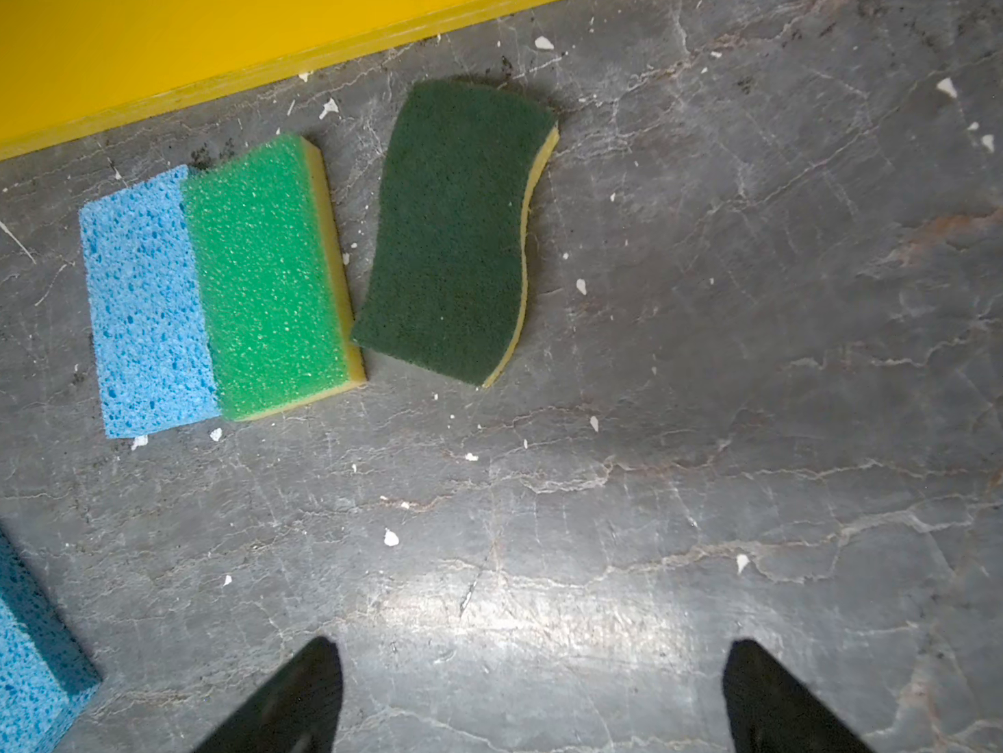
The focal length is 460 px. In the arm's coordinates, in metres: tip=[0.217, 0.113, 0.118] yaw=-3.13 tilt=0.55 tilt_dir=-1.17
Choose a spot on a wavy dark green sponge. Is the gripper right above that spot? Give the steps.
Wavy dark green sponge: pixel (474, 140)
Where the gripper would land: (589, 530)
Offset right in the image ≈ -0.041 m
Offset up in the image ≈ 0.152 m
Image right, in the arm's axes = (cos(yaw), sin(yaw)) = (cos(-3.13), sin(-3.13)) = (-1.000, -0.012)
Image up, in the arm's axes = (-sin(yaw), cos(yaw)) = (0.012, -1.000)
Move = offset right * image right + offset up * image up = -0.041 * (-1.000, -0.012) + 0.152 * (0.012, -1.000) = (0.043, -0.152) m
Goal = tip + move = (0.217, 0.113) + (0.043, -0.152) = (0.260, -0.039) m
Length of the move = sqrt(0.043^2 + (-0.152)^2) = 0.158 m
Lined up (within 0.02 m)? 0.158 >= 0.02, so no
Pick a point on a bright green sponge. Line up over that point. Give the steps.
Bright green sponge: pixel (273, 288)
Where the gripper would land: (589, 530)
Offset right in the image ≈ -0.143 m
Offset up in the image ≈ 0.103 m
Image right, in the arm's axes = (cos(yaw), sin(yaw)) = (cos(-3.13), sin(-3.13)) = (-1.000, -0.012)
Image up, in the arm's axes = (-sin(yaw), cos(yaw)) = (0.012, -1.000)
Move = offset right * image right + offset up * image up = -0.143 * (-1.000, -0.012) + 0.103 * (0.012, -1.000) = (0.144, -0.101) m
Goal = tip + move = (0.217, 0.113) + (0.144, -0.101) = (0.361, 0.012) m
Length of the move = sqrt(0.144^2 + (-0.101)^2) = 0.176 m
Lined up to begin with (within 0.02 m)? 0.176 >= 0.02, so no
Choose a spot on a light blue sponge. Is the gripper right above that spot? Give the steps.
Light blue sponge: pixel (146, 307)
Where the gripper would land: (589, 530)
Offset right in the image ≈ -0.226 m
Offset up in the image ≈ 0.101 m
Image right, in the arm's axes = (cos(yaw), sin(yaw)) = (cos(-3.13), sin(-3.13)) = (-1.000, -0.012)
Image up, in the arm's axes = (-sin(yaw), cos(yaw)) = (0.012, -1.000)
Move = offset right * image right + offset up * image up = -0.226 * (-1.000, -0.012) + 0.101 * (0.012, -1.000) = (0.227, -0.098) m
Goal = tip + move = (0.217, 0.113) + (0.227, -0.098) = (0.444, 0.015) m
Length of the move = sqrt(0.227^2 + (-0.098)^2) = 0.247 m
Lined up (within 0.02 m)? 0.247 >= 0.02, so no
